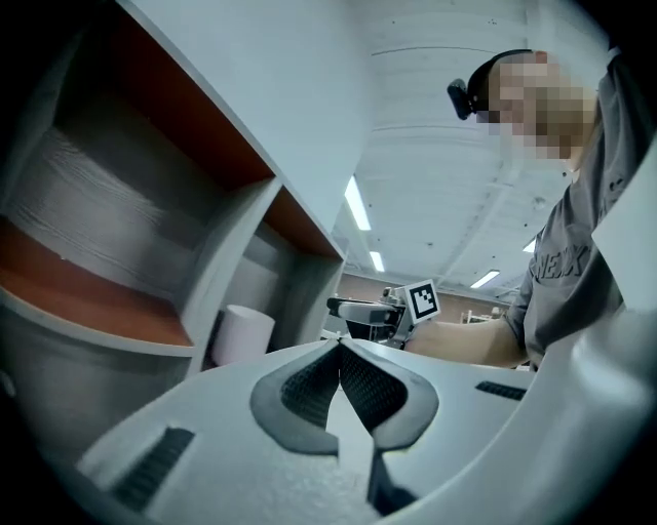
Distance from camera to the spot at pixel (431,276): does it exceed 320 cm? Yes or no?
yes
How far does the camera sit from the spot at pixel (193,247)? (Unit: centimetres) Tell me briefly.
Roughly 19.5 cm.
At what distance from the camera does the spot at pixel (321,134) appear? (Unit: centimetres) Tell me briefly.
40.8 cm, roughly.
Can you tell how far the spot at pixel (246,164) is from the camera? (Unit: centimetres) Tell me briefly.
About 16.1 cm.
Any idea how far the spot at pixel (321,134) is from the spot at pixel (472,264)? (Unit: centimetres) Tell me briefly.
About 413.6 cm.
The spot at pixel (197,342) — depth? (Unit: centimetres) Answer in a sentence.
It's 11.5 cm away.
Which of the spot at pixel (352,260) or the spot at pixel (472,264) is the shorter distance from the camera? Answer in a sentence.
The spot at pixel (472,264) sits closer.
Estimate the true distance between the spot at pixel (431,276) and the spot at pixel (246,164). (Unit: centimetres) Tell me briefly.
roughly 527.6 cm
